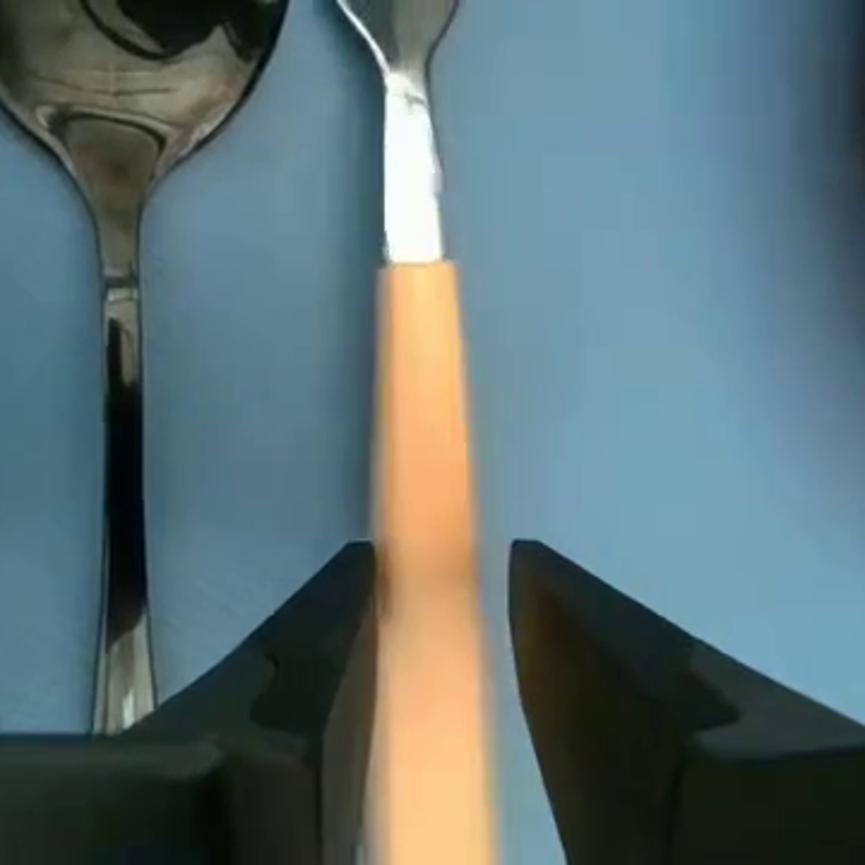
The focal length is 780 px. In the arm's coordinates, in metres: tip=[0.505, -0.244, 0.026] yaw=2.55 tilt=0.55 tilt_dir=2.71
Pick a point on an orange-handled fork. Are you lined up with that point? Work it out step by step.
Orange-handled fork: at (426, 433)
Going straight down, the gripper lands at: (429, 576)
Error right in the image ≈ 0.002 m
Error up in the image ≈ 0.019 m
Image right, in the arm's axes = (cos(yaw), sin(yaw)) = (cos(2.55), sin(2.55)) = (-0.830, 0.558)
Image up, in the arm's axes = (-sin(yaw), cos(yaw)) = (-0.558, -0.830)
Move = error right × image right + error up × image up = 0.002 × (-0.830, 0.558) + 0.019 × (-0.558, -0.830) = (-0.012, -0.015) m
Target = tip + move = (0.505, -0.244) + (-0.012, -0.015) = (0.493, -0.259) m
Distance to move = √((-0.012)² + (-0.015)²) = 0.019 m
Lined up (within 0.02 m)? 0.019 < 0.02, so yes
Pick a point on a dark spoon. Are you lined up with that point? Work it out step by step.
Dark spoon: at (114, 364)
Going straight down, the gripper lands at: (429, 576)
Error right in the image ≈ -0.036 m
Error up in the image ≈ 0.031 m
Image right, in the arm's axes = (cos(yaw), sin(yaw)) = (cos(2.55), sin(2.55)) = (-0.830, 0.558)
Image up, in the arm's axes = (-sin(yaw), cos(yaw)) = (-0.558, -0.830)
Move = error right × image right + error up × image up = -0.036 × (-0.830, 0.558) + 0.031 × (-0.558, -0.830) = (0.013, -0.046) m
Target = tip + move = (0.505, -0.244) + (0.013, -0.046) = (0.518, -0.290) m
Distance to move = √(0.013² + (-0.046)²) = 0.048 m
Lined up (within 0.02 m)? 0.048 ≥ 0.02, so no
